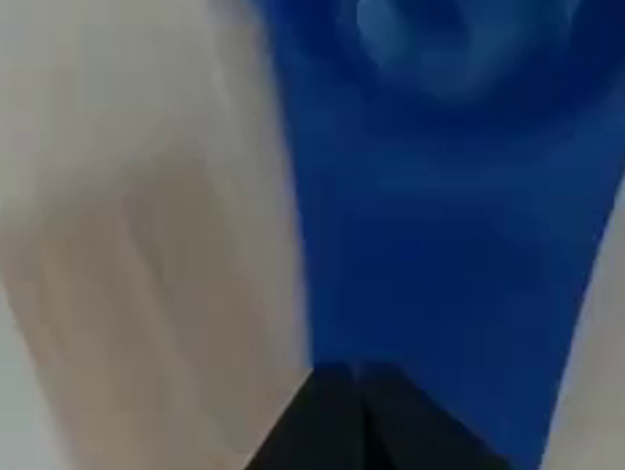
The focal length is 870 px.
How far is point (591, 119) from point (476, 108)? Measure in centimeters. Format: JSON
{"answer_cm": 1.7}
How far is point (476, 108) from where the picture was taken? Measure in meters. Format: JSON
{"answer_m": 0.133}
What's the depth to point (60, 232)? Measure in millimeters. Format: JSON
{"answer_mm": 139}
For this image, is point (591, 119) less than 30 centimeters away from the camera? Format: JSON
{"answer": true}
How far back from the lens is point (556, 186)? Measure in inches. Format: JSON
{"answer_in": 5.3}
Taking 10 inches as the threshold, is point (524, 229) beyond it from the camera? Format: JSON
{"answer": false}
